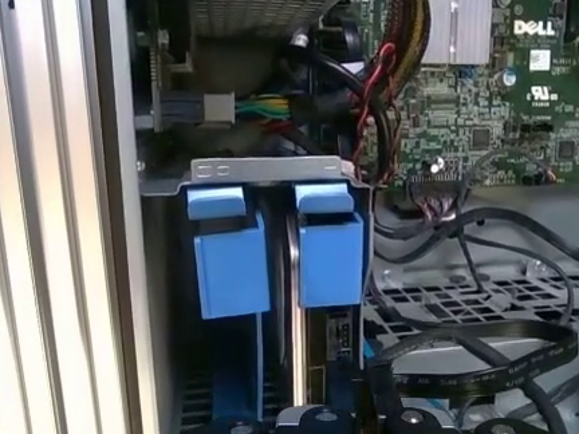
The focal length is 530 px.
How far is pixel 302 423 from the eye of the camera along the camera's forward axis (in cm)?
10.1

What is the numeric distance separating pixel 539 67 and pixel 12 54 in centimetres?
29.3

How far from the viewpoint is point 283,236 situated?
0.559ft

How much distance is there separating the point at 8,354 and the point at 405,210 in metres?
0.245

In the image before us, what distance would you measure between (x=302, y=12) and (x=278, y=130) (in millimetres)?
58

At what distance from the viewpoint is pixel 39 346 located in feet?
1.026

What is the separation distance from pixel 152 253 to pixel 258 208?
35 millimetres

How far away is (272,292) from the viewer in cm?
17.3

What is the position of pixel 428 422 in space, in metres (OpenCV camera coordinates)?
(0.027, 0.039, 0.100)

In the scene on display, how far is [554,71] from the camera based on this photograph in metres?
0.306

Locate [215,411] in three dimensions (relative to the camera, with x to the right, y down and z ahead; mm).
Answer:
(-32, 85, 233)

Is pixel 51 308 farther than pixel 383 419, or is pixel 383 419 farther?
pixel 51 308

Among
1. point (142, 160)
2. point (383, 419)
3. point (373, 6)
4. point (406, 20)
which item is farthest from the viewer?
point (373, 6)

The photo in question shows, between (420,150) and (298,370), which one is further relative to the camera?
(420,150)

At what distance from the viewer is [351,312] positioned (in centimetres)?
17.3

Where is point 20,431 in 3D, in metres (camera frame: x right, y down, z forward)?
(-0.159, 0.127, 0.317)

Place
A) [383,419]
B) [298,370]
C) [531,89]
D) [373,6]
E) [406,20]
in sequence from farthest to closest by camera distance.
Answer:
[531,89]
[373,6]
[406,20]
[298,370]
[383,419]

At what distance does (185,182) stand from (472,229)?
0.750 feet

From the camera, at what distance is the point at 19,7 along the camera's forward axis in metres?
0.283

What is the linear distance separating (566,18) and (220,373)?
0.909 feet

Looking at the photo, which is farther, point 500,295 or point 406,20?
point 500,295

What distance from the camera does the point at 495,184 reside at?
1.029 ft

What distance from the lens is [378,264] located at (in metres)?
0.321
